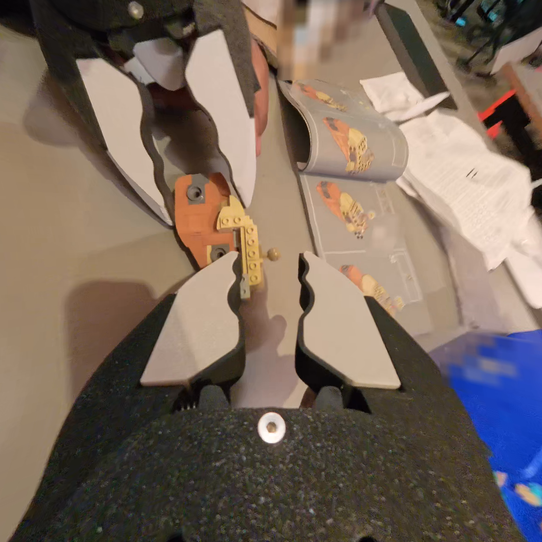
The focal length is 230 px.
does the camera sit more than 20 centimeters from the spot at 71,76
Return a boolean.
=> False
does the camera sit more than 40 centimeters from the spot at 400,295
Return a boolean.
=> False
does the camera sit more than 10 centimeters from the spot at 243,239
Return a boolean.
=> True
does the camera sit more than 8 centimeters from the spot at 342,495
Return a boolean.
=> False
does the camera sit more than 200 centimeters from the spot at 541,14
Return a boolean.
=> True
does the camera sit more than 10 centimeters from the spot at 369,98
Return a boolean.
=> True
